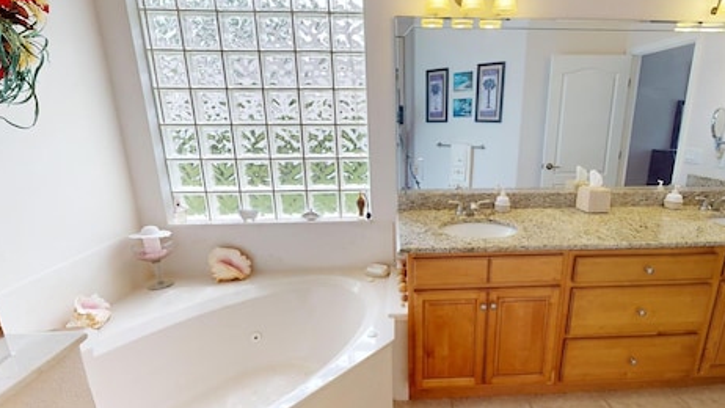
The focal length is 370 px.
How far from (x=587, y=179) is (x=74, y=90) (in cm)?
251

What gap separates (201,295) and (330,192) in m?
0.84

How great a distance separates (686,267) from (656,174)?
72 centimetres

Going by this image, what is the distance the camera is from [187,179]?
2.23m

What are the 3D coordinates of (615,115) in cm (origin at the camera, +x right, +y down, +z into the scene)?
(140, -49, 183)

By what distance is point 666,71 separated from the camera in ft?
5.82

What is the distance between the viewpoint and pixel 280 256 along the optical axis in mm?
2196

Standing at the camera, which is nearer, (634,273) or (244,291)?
(634,273)

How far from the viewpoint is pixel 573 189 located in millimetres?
1907

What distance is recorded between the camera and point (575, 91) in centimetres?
183

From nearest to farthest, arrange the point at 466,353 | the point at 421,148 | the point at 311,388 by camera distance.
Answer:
the point at 311,388, the point at 466,353, the point at 421,148

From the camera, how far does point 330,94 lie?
2033mm

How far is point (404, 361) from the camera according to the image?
1.70 m

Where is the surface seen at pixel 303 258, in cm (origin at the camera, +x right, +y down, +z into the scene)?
(-31, 31, 219)

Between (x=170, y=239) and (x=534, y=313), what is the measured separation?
1892 mm

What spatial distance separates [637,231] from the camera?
4.96 feet

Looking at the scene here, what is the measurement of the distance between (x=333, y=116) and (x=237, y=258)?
928mm

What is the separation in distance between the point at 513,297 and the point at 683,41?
1.65 meters

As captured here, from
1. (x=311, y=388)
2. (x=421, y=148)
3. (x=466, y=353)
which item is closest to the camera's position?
(x=311, y=388)

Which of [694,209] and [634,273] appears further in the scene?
[694,209]

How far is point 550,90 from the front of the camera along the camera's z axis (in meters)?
1.84

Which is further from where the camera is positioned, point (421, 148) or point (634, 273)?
point (421, 148)

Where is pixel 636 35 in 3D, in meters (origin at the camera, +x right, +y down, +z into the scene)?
(1.44, -0.88, 1.73)
